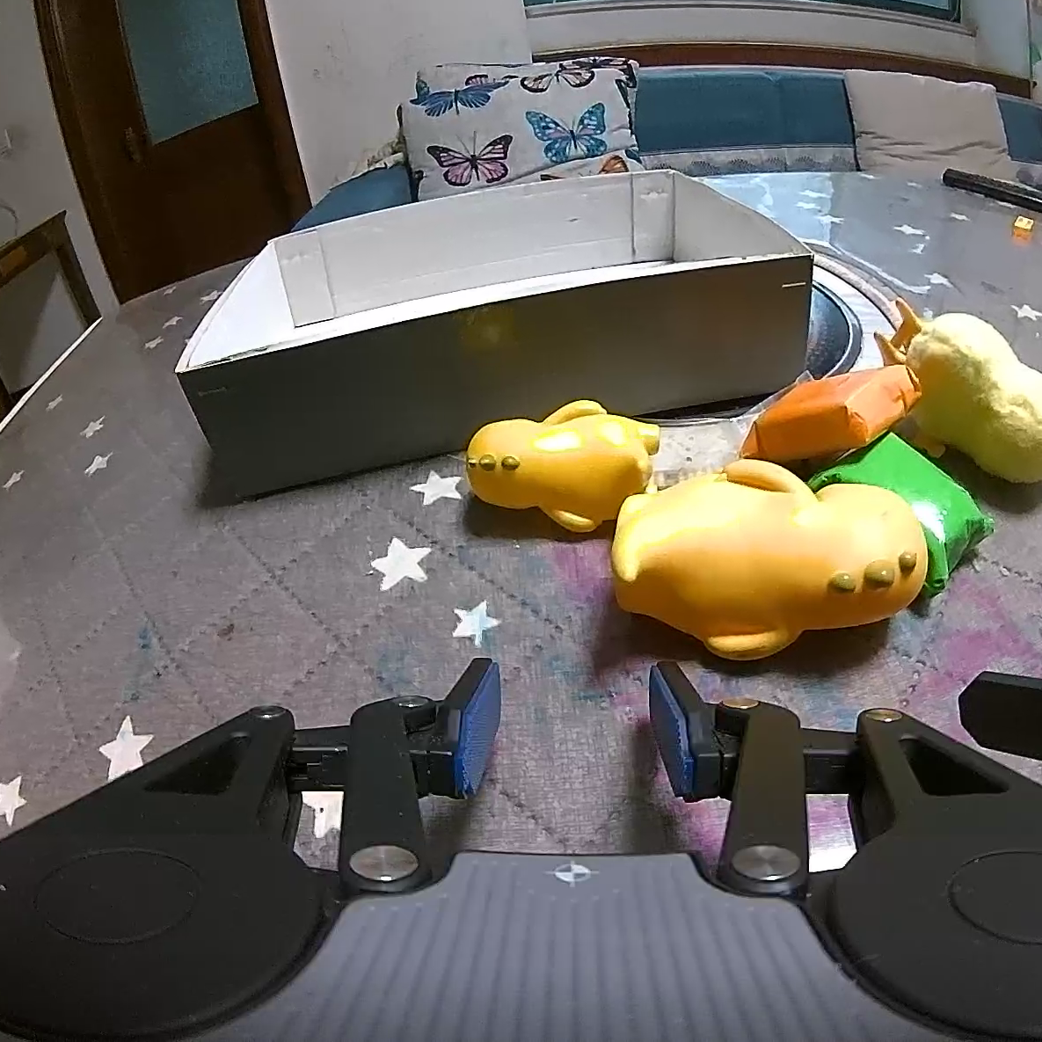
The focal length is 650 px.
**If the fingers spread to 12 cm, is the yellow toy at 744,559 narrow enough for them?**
yes

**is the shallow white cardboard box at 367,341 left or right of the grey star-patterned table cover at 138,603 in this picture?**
right

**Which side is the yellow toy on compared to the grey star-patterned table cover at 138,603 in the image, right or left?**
right

